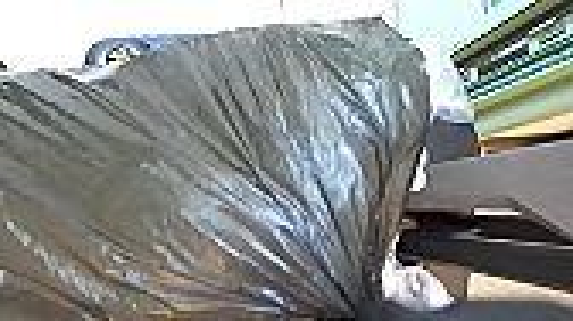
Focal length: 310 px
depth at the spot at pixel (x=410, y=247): 0.19 m
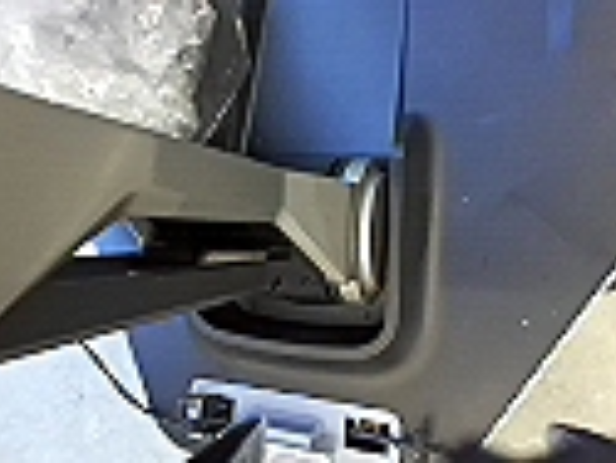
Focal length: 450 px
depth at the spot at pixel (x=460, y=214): 0.35 m
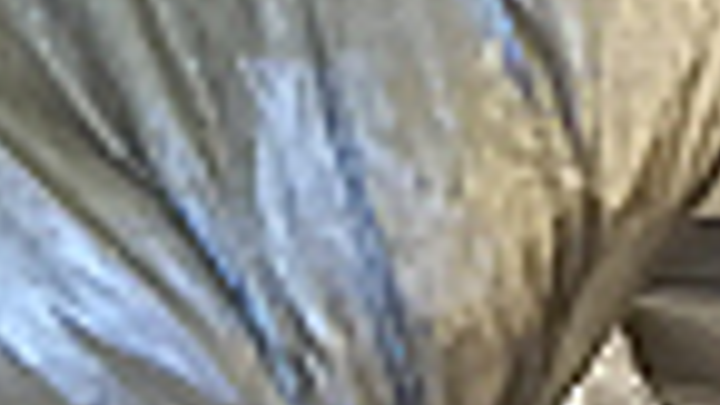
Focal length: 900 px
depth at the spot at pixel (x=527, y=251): 0.13 m
